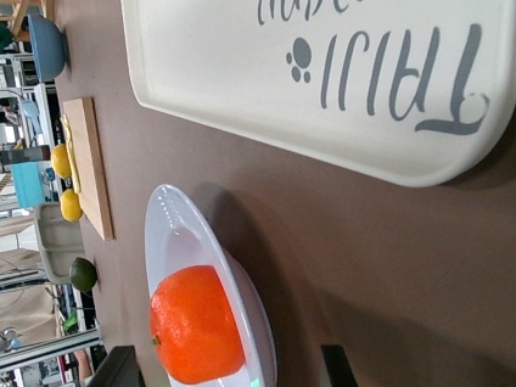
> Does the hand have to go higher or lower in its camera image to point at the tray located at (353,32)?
up
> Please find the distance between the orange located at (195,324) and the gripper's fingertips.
approximately 0.119 m
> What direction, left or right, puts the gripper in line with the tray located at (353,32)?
right
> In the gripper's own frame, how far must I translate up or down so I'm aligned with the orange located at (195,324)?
down 0.032 m
